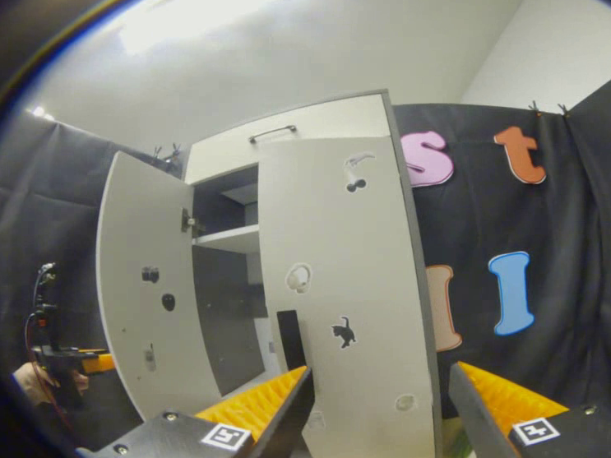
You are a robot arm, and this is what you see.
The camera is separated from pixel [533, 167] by 67.5 cm.
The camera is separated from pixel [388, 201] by 44.0 cm.
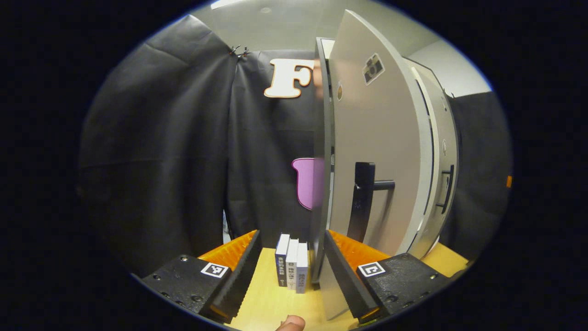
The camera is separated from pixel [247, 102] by 64.4 cm.
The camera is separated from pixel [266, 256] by 67.6 cm.
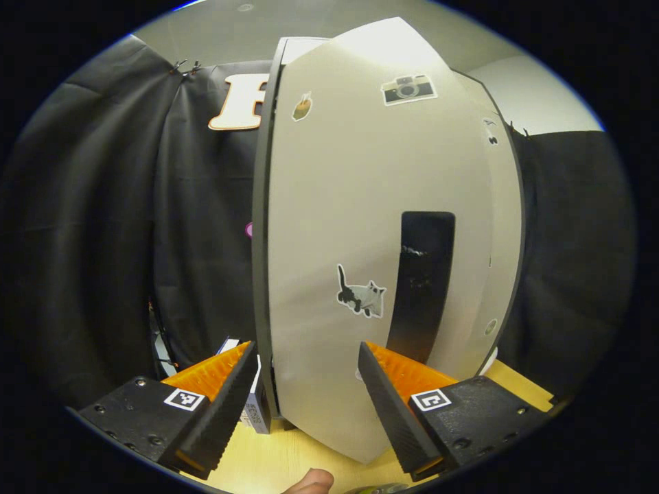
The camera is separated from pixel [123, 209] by 37.7 cm.
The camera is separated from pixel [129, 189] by 38.7 cm.
